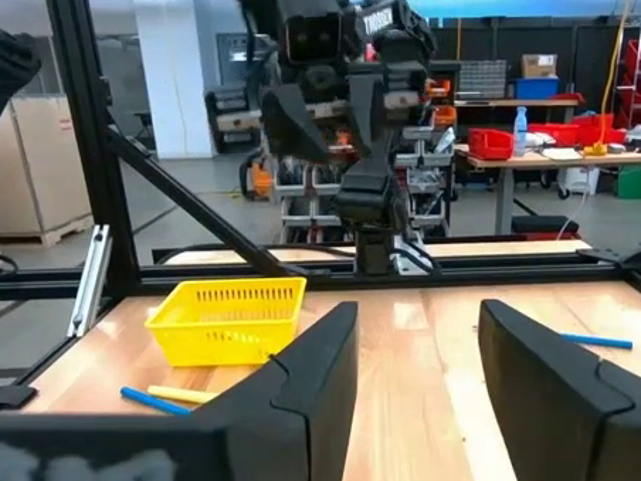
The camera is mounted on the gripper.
Is the yellow stick located at (168,393) leftwards compared to the claw? True or false?
true
lateral/vertical alignment correction for the blue pen located at (134,395)
[centimetres]
left: 23.9 centimeters; down: 23.3 centimeters
How far in front of the tool tip does the blue pen located at (134,395) sit along the tool axis, ignoring sideways offset? [centimetres]
25.3 centimeters
